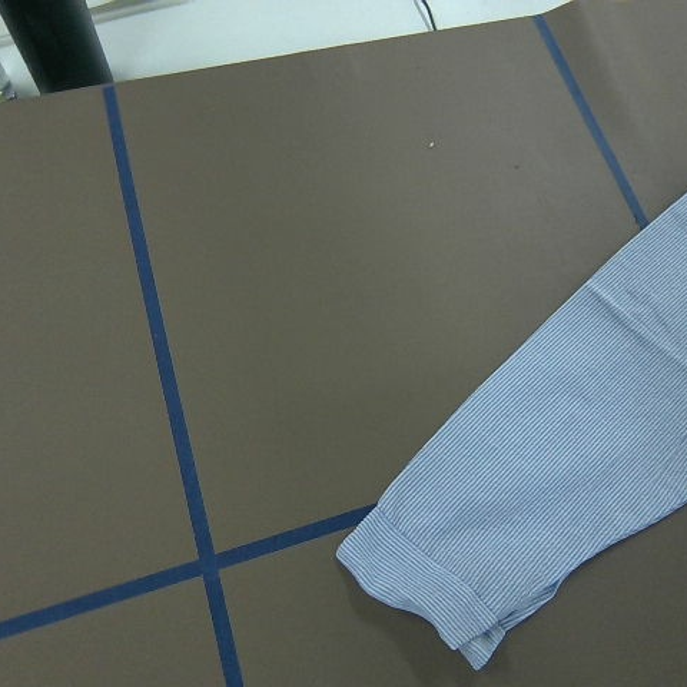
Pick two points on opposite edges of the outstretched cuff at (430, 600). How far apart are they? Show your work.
True size ≈ 11.4 cm
Edges: (352, 533), (491, 652)
Size in the image = √((491 − 352)² + (652 − 533)²) = 183 px
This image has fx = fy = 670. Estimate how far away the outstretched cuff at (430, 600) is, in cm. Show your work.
Depth = focal length × true size / size in the image = 670 × 11.4 / 183 = 41.7 cm
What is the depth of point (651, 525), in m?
0.466
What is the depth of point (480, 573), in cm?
43.3
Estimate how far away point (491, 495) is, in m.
0.455
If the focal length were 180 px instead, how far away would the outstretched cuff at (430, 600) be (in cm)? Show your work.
Depth = focal length × true size / size in the image = 180 × 11.4 / 183 = 11.2 cm
